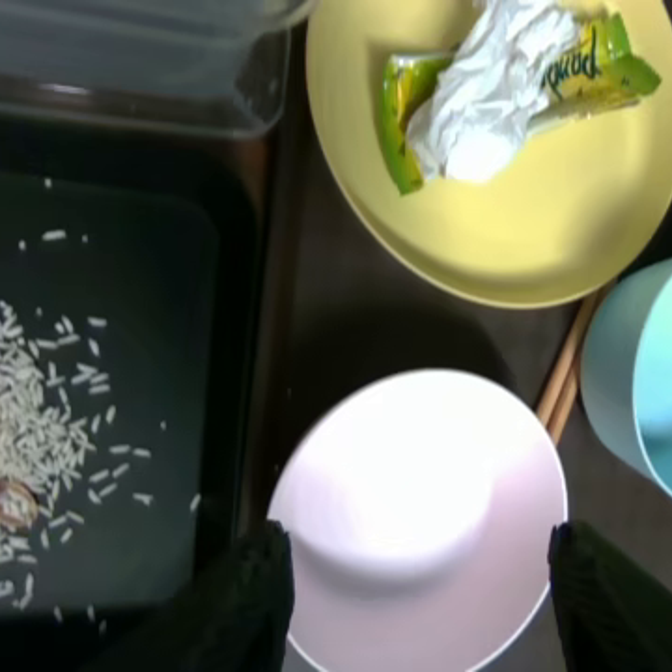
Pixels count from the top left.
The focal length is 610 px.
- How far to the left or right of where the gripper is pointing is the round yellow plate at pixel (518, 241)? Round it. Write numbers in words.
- Five centimetres right
